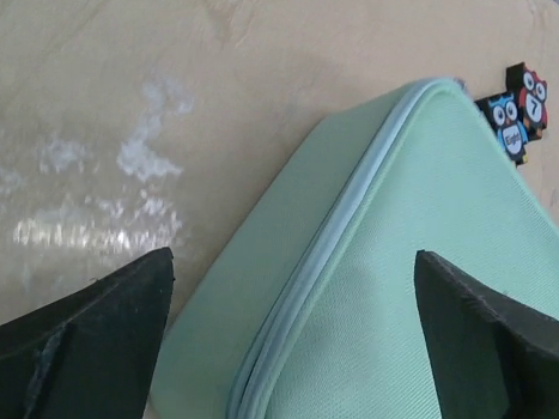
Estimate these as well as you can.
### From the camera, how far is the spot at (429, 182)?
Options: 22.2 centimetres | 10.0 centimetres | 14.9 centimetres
22.2 centimetres

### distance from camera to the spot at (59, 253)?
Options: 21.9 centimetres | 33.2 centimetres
21.9 centimetres

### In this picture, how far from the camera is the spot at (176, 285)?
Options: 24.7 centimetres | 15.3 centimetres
24.7 centimetres

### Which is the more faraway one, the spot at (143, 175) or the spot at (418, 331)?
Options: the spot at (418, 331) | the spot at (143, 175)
the spot at (143, 175)

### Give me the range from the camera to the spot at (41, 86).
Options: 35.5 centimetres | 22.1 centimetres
22.1 centimetres

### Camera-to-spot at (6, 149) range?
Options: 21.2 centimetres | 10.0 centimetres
21.2 centimetres

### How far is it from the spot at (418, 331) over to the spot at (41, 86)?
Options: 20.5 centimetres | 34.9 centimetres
20.5 centimetres

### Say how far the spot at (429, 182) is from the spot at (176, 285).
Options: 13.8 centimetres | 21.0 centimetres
13.8 centimetres

